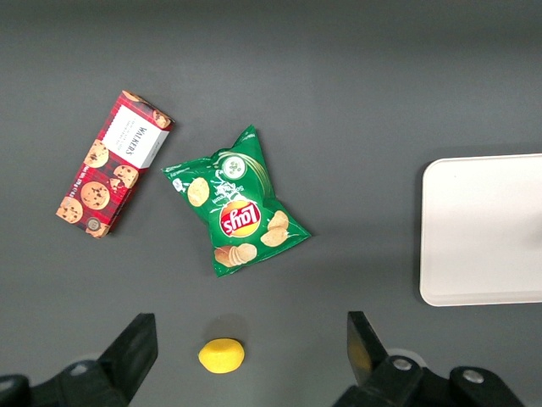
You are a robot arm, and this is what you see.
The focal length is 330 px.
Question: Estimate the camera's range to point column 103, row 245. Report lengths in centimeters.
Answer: 56.3 centimeters

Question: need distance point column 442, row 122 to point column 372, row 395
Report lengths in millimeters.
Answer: 540 millimeters

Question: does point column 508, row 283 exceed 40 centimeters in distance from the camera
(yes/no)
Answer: yes

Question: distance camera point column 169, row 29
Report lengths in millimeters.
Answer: 502 millimeters

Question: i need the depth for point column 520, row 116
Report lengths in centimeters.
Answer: 52.6 centimeters

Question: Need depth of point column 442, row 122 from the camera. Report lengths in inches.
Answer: 20.7 inches

